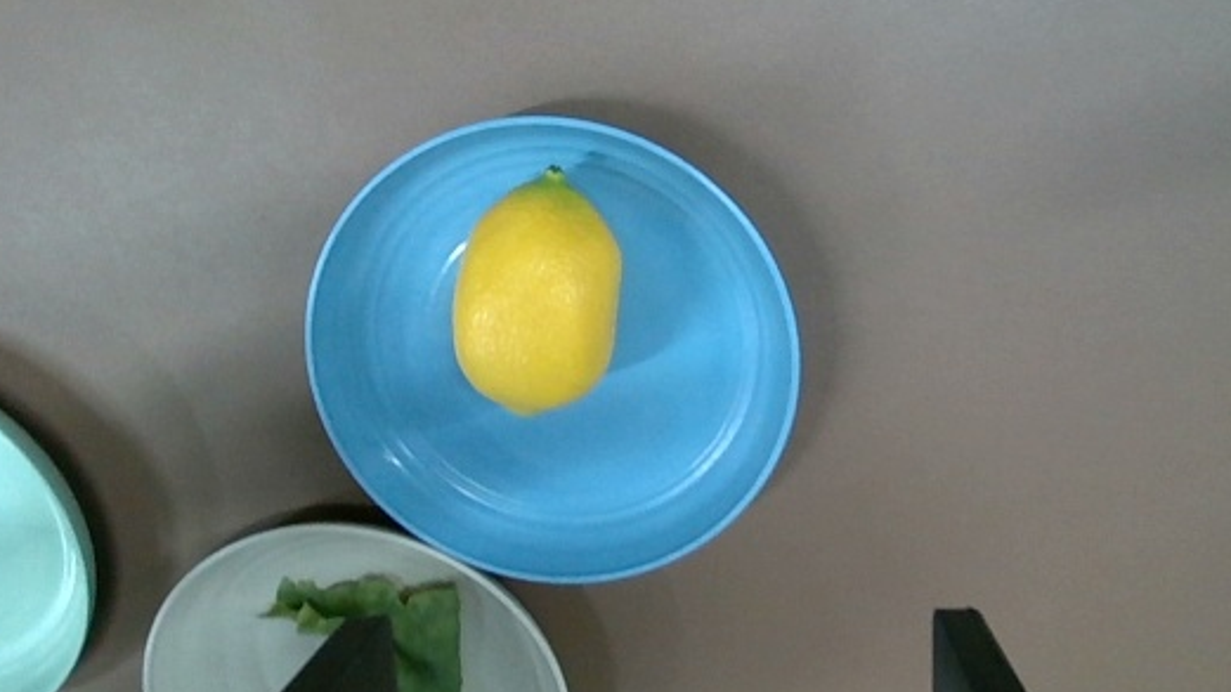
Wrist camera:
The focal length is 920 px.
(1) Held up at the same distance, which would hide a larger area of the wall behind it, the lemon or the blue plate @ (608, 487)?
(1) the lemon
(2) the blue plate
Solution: 2
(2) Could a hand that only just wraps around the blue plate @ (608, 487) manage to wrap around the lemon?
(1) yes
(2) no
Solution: 1
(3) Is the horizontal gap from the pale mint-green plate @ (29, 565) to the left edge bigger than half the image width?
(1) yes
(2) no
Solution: 2
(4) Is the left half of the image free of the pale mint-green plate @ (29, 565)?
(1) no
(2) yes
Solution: 1
